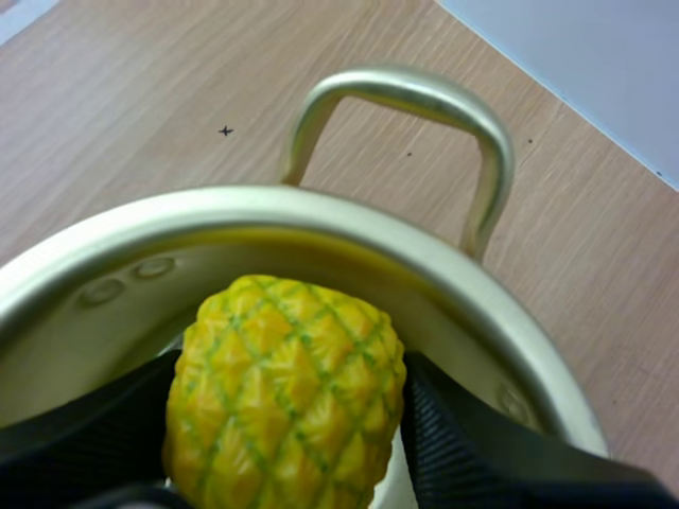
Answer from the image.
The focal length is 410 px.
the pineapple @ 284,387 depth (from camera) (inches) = 3
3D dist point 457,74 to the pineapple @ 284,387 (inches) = 7
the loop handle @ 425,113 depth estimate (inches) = 3
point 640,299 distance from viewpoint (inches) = 7
